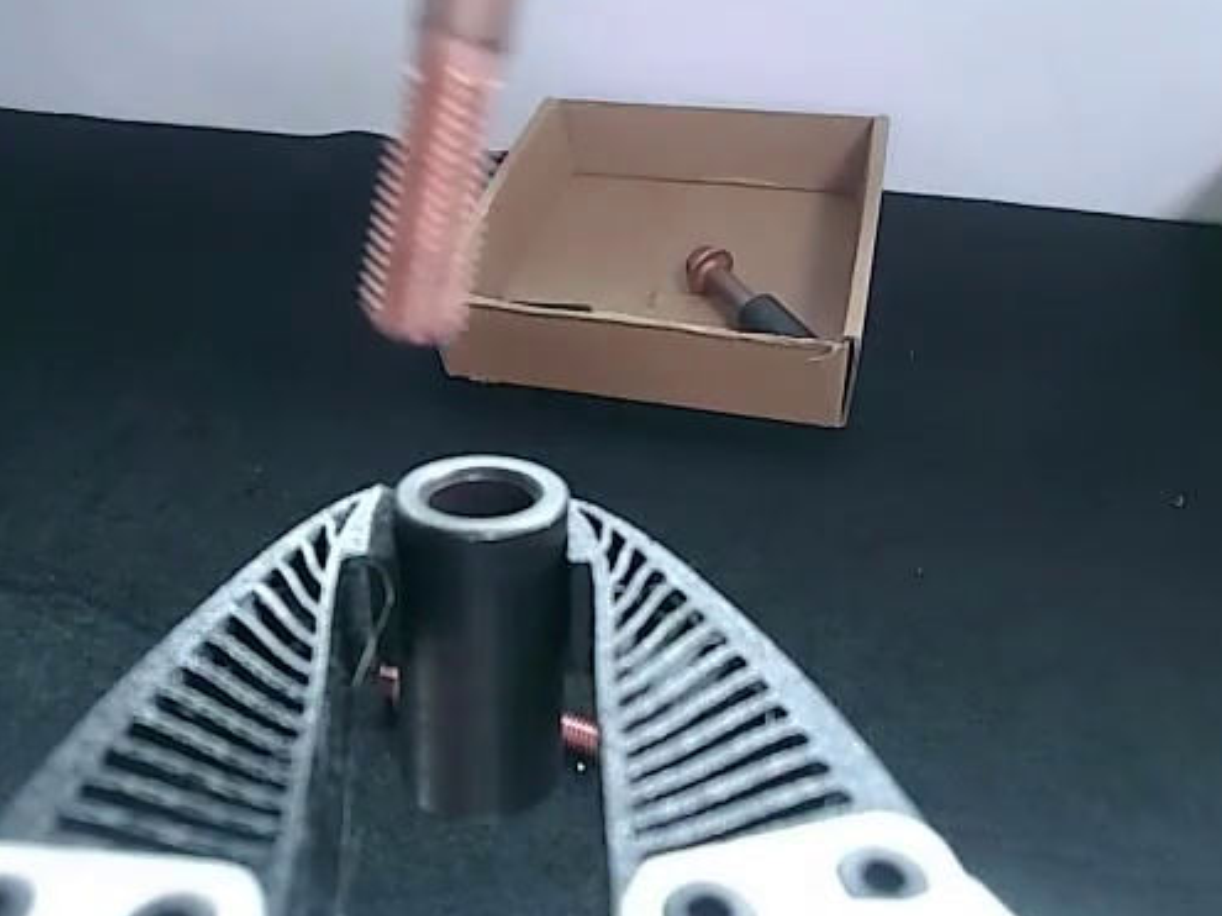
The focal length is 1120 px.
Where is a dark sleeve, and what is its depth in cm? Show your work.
Position in the image: (482, 643)
Opposite edges: (482, 455), (482, 816)
Apparent size = 816 - 455 = 361 px
True size ≈ 4.2 cm
Depth = focal length * true size / apparent size = 1120 * 4.2 / 361 = 13.0 cm
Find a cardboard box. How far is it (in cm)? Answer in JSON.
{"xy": [677, 235], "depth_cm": 50.4}
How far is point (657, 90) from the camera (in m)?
0.530
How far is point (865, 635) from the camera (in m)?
0.346
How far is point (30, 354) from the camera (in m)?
0.535
